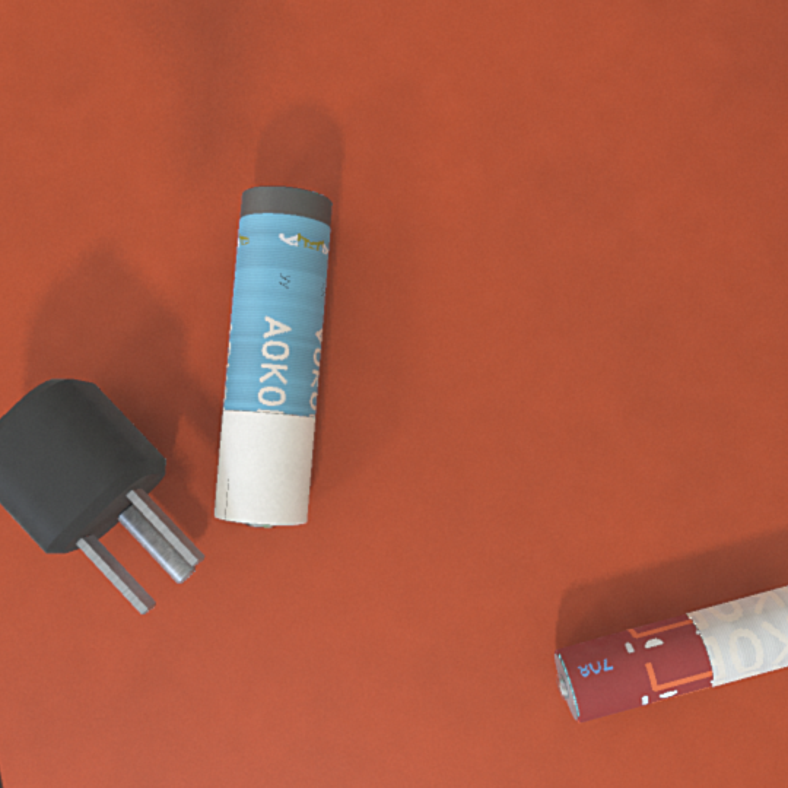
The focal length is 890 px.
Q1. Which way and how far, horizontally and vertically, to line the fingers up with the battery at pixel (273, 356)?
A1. Left by 0.029 m, up by 0.019 m

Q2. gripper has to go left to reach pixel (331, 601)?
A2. Yes

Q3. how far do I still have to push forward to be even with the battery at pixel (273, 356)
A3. Around 0.080 m

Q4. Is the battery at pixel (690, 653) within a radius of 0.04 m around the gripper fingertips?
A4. No

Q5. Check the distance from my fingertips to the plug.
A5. Around 0.089 m

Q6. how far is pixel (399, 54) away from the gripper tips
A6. Around 0.143 m

